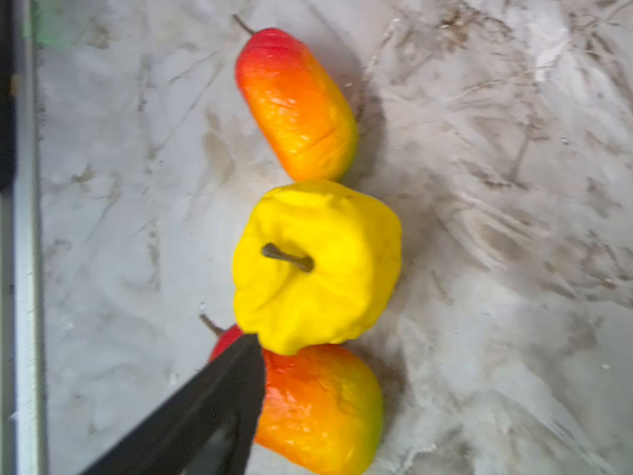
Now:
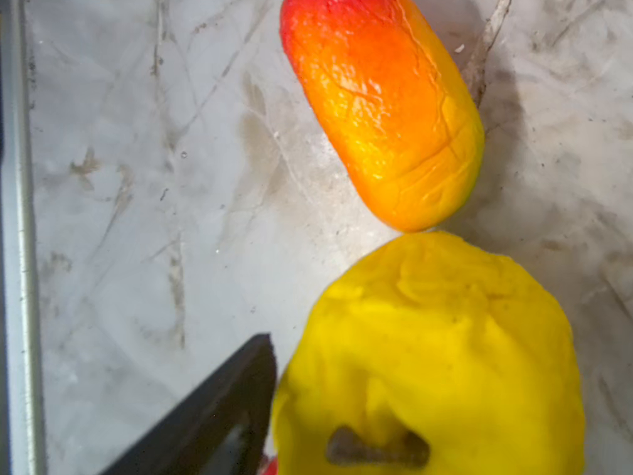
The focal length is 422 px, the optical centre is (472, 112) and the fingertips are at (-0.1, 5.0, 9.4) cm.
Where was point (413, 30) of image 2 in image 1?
[313, 71]
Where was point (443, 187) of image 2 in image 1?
[331, 156]
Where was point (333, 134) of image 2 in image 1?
[266, 130]
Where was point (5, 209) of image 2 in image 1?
[17, 212]
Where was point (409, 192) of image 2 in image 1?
[311, 160]
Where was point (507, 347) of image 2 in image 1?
[349, 206]
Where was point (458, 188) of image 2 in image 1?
[341, 158]
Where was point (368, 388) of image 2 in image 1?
[283, 230]
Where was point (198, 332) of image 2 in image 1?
[169, 278]
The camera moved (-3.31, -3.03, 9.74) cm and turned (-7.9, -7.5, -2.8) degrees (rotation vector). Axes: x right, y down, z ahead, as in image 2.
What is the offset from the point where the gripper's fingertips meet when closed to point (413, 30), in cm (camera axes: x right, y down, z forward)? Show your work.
Match in image 1: (313, 71)
Lens distortion: small
Corrected for the turn = (313, 71) rotated by (7.9, 7.5, 2.8) degrees = (374, 8)
Shift in x = 374 - 413 = -39 px
Pixels from centre = 374 - 472 = -98 px
Depth = (focal length * move right - pixels from centre * move ahead) / shift = (422 * (-3.31) - (-98) * 9.74) / (-39) = (-1396.82 - (-954.52)) / (-39) = -442.3 / (-39) = 11.3 cm
Right of the camera = (x - centre x) * depth / focal length = (413 - 472) * 11.3 / 422 = -1.6 cm
Down from the camera = (y - centre y) * depth / focal length = (30 - 112) * 11.3 / 422 = -2.2 cm
From the fingertips = (right, down, depth) - fingertips = (-1.6, -2.2, 11.3) - (-0.1, 5.0, 9.4) = (-1.5, -7.2, 1.9) cm
Is that point where the fingertips would close? no
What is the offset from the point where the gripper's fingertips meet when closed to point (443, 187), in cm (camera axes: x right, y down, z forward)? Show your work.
Match in image 1: (331, 156)
Lens distortion: small
Corrected for the turn = (331, 156) rotated by (7.9, 7.5, 2.8) degrees = (390, 92)
Shift in y = 92 - 187 = -95 px
Pixels from centre = 92 - 112 = -20 px
Depth = (focal length * move down - pixels from centre * move ahead) / shift = (422 * (-3.03) - (-20) * 9.74) / (-95) = (-1278.66 - (-194.8)) / (-95) = -1083.86 / (-95) = 11.4 cm
Right of the camera = (x - centre x) * depth / focal length = (443 - 472) * 11.4 / 422 = -0.8 cm
Down from the camera = (y - centre y) * depth / focal length = (187 - 112) * 11.4 / 422 = 2.0 cm
From the fingertips = (right, down, depth) - fingertips = (-0.8, 2.0, 11.4) - (-0.1, 5.0, 9.4) = (-0.7, -3.0, 2.0) cm
Is that point where the fingertips would close? no
